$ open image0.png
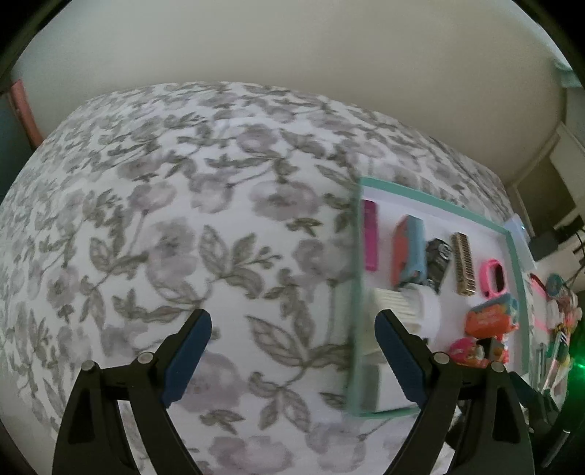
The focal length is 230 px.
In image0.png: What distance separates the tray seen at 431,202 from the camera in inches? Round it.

It's roughly 9 in from the lens.

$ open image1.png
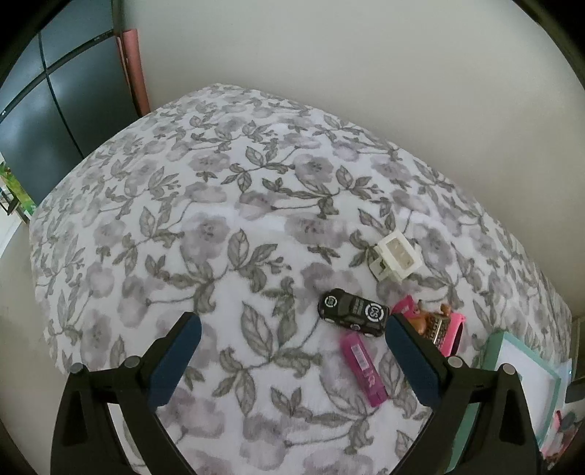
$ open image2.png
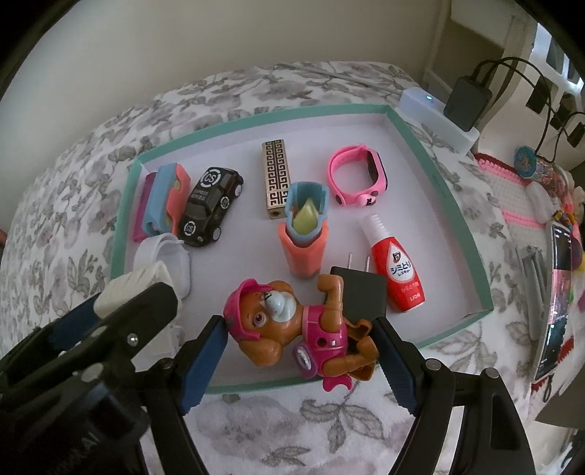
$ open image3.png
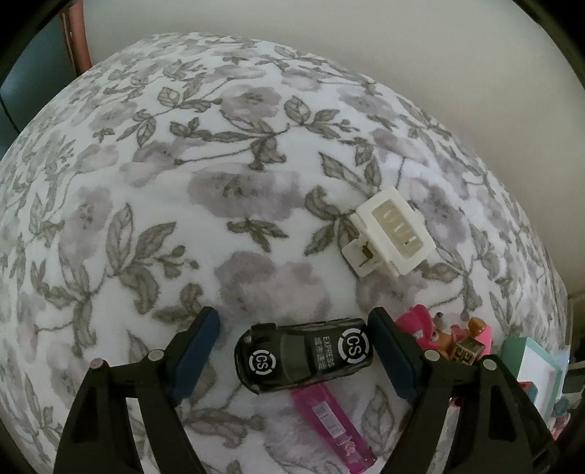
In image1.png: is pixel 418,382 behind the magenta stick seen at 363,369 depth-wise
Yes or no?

No.

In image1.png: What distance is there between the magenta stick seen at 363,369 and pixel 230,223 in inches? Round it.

9 in or so.

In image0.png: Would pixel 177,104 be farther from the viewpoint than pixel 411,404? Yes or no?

Yes.

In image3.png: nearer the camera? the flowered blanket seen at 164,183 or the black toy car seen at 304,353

Closer: the black toy car

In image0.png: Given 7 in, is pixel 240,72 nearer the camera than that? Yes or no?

No.

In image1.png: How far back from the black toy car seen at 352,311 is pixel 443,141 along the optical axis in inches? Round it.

by 5 in

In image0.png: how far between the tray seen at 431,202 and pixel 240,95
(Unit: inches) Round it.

I'd say 15 in.

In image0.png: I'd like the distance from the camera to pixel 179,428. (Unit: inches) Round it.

5 in from the camera.

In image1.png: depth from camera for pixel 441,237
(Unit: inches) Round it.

I'd say 11 in.

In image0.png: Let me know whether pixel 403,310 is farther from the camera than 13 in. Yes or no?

No.

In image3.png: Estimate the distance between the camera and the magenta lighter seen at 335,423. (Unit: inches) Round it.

That's 4 in.

